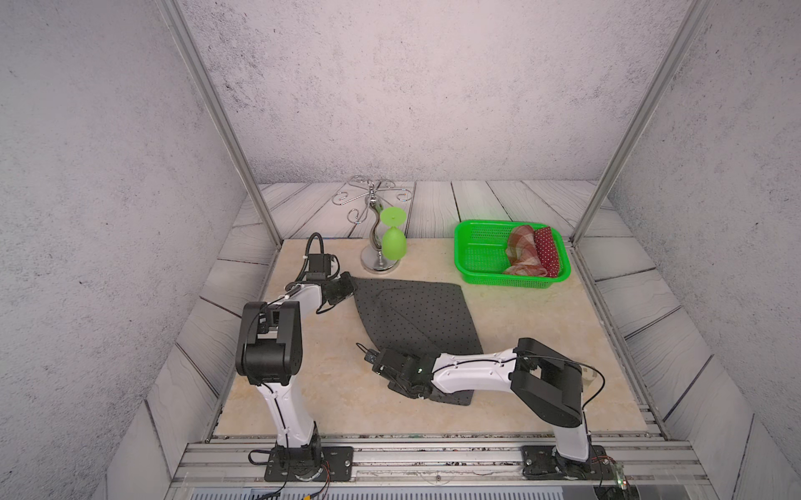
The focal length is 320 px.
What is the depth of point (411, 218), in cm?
120.1
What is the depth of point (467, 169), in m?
1.048
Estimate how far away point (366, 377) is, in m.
0.896
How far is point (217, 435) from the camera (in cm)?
80.9
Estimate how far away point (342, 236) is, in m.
1.270
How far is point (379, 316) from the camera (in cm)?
98.4
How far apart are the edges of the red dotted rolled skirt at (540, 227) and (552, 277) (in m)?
0.207
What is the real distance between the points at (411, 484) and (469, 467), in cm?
14.2
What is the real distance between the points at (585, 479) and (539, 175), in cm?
85.4
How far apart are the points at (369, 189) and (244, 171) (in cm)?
41.9
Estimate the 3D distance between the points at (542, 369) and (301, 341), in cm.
42.7
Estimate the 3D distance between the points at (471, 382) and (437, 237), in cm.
78.4
